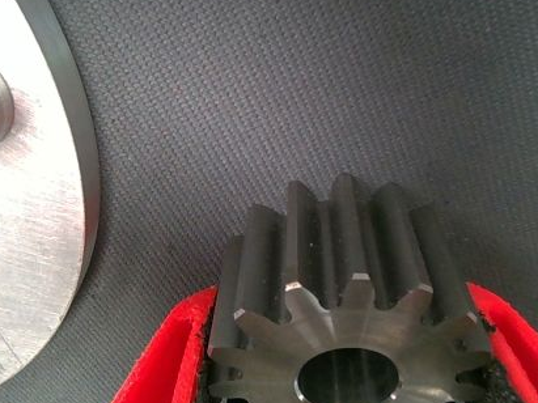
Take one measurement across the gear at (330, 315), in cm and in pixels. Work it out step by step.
True span: about 4.3 cm
Endpoints: (219, 295), (489, 344)
Apparent span = sqrt((489 - 219)^2 + (344 - 295)^2) = 274 px
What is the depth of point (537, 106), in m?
0.079
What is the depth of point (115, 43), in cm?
7.5
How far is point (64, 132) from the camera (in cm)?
7.5
